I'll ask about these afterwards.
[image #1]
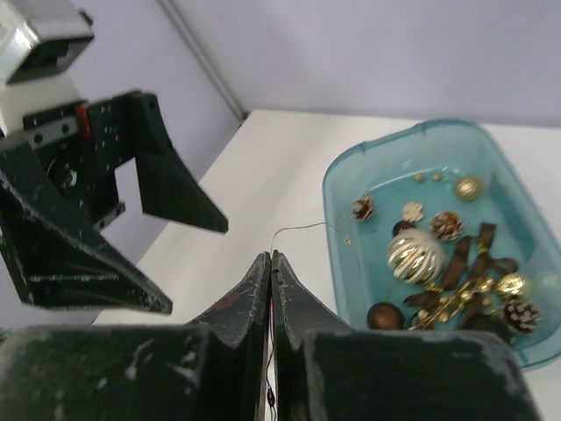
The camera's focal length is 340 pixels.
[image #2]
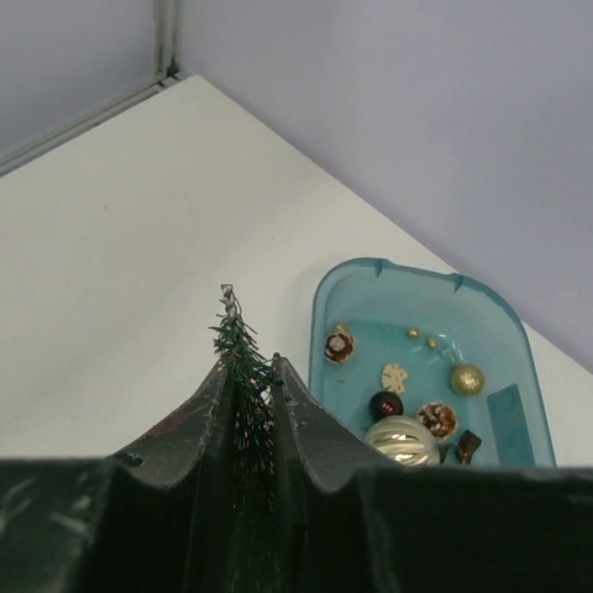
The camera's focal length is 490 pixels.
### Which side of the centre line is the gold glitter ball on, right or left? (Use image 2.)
Right

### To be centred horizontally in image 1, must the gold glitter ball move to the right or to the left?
Left

